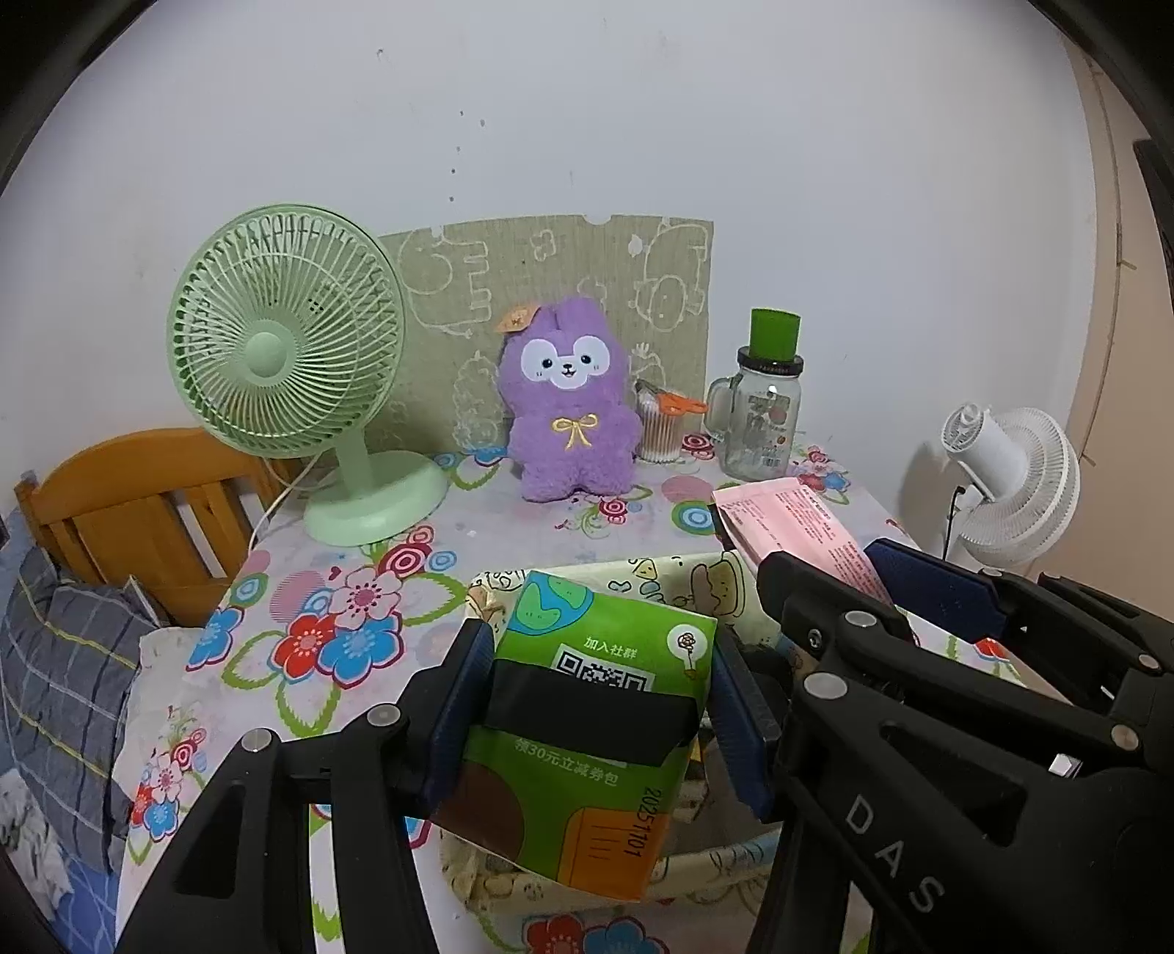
[request] If the green lid slid steadily rightward across the picture while the purple plush toy stayed put, would their side-to-side gap shrink at first?
[reply] No.
[request] For a vector drawn from the purple plush toy to the green desk fan in image coordinates, does its horizontal component point left or right?
[reply] Left.
[request] Which one would leave less free room on a small plate if set down on it, the purple plush toy or the green lid?
[reply] The purple plush toy.
[request] Compared with the green desk fan, which side edge of the frame is the green lid closer to, right or left?
[reply] Right.
[request] If the arm's fingers were set just wide enough for the purple plush toy, would they be too wide for the green lid?
[reply] Yes.
[request] In a depth map from this camera where larger values mean farther, would the green desk fan have a smaller value than the purple plush toy?
[reply] Yes.
